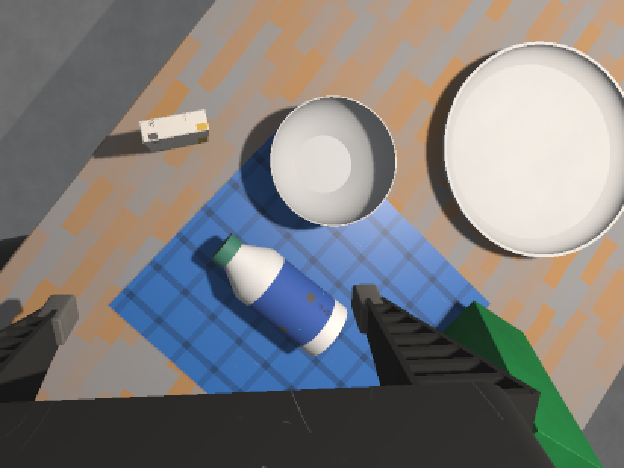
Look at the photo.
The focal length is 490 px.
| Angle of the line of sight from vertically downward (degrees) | 13° |
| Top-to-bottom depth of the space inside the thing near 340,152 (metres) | 0.041 m |
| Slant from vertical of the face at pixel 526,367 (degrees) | 26° |
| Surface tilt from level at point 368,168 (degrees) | 41° |
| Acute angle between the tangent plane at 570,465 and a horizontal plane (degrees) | 26° |
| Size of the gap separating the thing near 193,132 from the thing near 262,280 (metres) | 0.088 m |
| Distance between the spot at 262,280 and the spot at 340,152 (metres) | 0.152 m |
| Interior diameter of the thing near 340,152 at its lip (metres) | 0.116 m |
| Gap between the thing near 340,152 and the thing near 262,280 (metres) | 0.039 m |
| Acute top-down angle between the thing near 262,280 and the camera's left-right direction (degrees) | 39° |
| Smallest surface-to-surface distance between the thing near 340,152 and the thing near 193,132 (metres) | 0.056 m |
